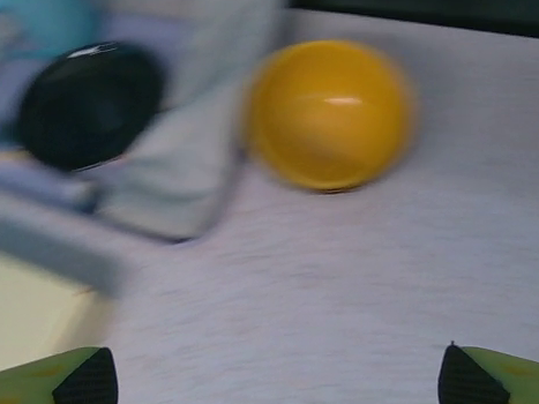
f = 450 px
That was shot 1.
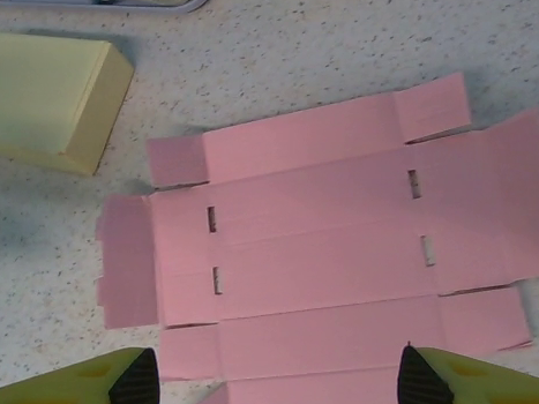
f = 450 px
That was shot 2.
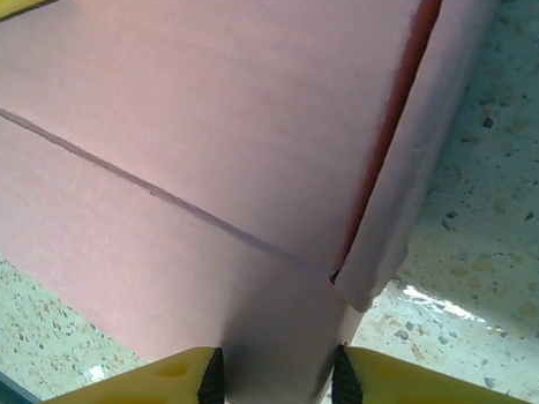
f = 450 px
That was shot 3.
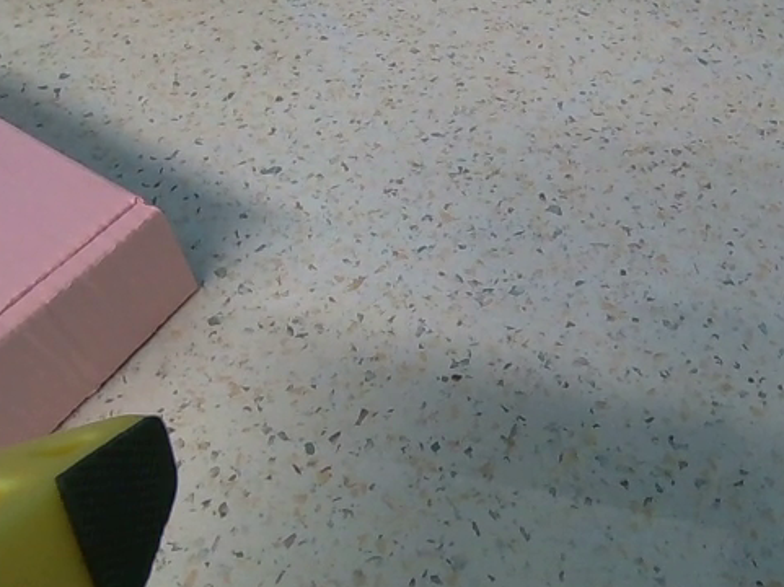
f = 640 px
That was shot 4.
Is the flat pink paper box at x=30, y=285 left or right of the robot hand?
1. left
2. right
1
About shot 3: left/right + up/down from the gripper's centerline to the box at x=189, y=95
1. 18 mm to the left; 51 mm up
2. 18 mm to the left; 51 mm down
1
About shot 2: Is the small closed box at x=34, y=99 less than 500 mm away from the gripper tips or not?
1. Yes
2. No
1
